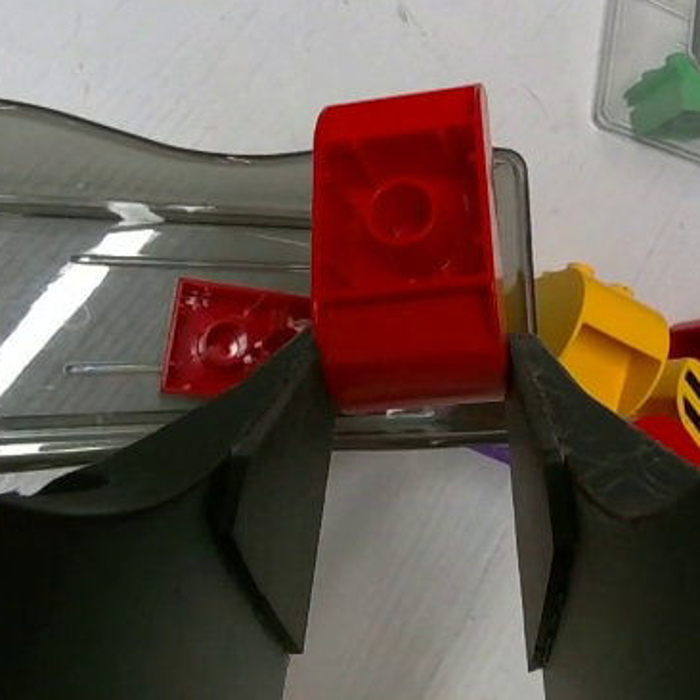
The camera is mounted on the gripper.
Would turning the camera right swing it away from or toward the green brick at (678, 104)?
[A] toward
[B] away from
[A]
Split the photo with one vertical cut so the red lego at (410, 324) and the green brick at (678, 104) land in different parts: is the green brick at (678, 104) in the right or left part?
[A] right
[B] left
[A]
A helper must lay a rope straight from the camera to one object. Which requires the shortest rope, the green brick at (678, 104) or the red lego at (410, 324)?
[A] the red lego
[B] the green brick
[A]
